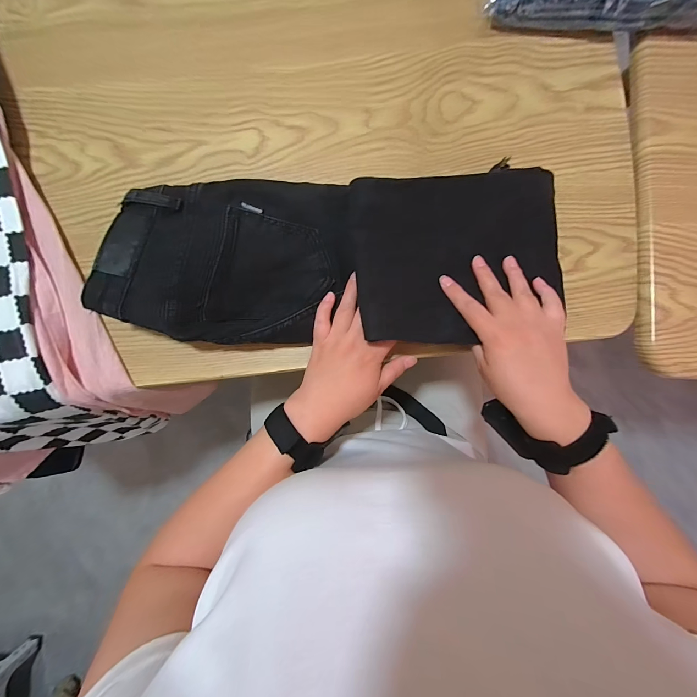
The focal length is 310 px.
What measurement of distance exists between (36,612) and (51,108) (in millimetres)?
1568

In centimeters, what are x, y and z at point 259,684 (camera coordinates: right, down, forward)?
(-4.0, 15.0, 13.9)

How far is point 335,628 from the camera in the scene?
5.93 inches

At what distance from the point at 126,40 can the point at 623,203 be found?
601 mm

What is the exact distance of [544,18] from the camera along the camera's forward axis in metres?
0.343

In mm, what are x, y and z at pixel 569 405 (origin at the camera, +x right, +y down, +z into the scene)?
(186, 48, 261)

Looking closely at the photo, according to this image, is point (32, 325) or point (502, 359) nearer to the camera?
point (502, 359)

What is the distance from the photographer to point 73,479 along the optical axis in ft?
3.321

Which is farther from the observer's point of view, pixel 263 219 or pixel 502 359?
pixel 263 219

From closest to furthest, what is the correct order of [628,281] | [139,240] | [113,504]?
[139,240]
[628,281]
[113,504]

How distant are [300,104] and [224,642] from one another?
0.479 meters

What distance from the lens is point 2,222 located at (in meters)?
0.332

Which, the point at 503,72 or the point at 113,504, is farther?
the point at 113,504

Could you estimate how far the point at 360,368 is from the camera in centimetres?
30.2

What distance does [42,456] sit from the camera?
48.9 centimetres

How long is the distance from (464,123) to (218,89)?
0.289 meters

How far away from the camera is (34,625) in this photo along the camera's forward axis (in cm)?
106.0

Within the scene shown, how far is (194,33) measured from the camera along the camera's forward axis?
36.4 centimetres

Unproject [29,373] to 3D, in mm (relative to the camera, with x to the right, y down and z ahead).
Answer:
(-340, 27, 331)

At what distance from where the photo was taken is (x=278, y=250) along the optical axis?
327mm

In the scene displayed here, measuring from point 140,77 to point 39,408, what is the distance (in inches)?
15.74

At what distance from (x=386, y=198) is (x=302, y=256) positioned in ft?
0.339

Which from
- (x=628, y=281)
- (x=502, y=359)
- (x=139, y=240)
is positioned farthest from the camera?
(x=628, y=281)
